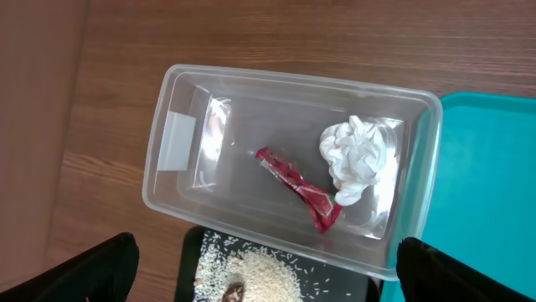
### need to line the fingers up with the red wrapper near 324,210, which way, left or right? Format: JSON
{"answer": "right"}

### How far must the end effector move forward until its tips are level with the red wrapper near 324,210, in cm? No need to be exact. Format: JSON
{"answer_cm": 21}

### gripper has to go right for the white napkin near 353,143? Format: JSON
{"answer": true}

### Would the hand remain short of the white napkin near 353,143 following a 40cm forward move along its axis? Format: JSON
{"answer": false}

